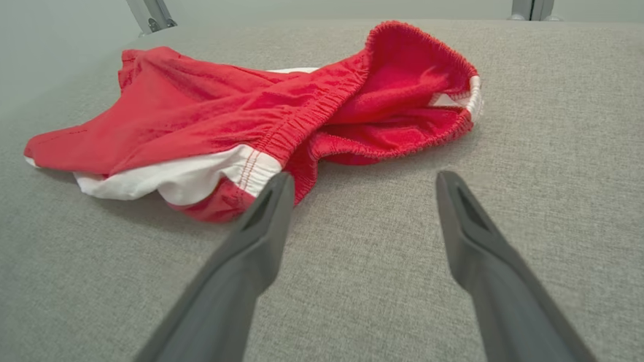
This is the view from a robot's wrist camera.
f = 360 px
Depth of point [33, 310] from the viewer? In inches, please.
About 9.7 inches

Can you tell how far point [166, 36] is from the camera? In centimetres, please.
About 56.1 centimetres

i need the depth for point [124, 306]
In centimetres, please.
About 22.4 centimetres

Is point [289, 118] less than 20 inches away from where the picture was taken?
Yep

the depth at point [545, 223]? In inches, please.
About 7.1 inches

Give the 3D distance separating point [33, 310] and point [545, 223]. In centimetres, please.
About 31.7 centimetres

